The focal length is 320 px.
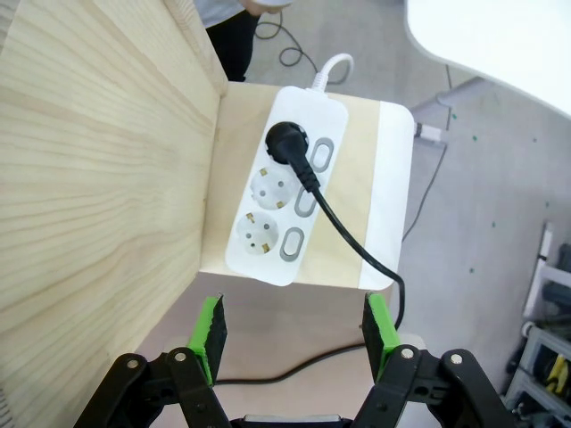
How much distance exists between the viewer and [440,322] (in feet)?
4.484

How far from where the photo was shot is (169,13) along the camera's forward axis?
136 millimetres

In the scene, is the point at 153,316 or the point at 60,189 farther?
the point at 153,316

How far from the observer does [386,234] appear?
33.2cm

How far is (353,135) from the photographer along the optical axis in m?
0.325

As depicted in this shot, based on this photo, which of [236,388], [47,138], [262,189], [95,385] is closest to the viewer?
[47,138]

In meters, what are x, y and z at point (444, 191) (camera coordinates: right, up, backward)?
(0.699, 0.131, -1.311)

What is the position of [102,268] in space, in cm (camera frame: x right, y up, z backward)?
(-7.6, -2.0, -11.8)

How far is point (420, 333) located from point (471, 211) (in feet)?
2.007

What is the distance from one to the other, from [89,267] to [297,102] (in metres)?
0.231

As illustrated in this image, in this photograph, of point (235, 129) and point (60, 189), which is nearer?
point (60, 189)

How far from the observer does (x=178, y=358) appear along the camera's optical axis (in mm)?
94

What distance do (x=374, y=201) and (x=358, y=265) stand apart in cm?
6.9

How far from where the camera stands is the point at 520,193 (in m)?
1.325

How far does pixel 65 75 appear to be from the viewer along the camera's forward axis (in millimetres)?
73

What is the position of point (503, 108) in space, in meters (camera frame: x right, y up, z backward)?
(1.077, 0.558, -1.282)

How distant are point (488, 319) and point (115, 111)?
5.786ft

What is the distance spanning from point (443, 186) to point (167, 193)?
1.360m

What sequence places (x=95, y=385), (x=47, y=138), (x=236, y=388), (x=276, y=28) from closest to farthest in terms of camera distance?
(x=47, y=138), (x=95, y=385), (x=236, y=388), (x=276, y=28)

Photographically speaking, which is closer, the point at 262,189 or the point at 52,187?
the point at 52,187

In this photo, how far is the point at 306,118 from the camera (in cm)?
28.3

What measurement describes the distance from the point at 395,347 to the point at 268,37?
139.7 centimetres

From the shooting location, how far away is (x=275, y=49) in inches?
48.50
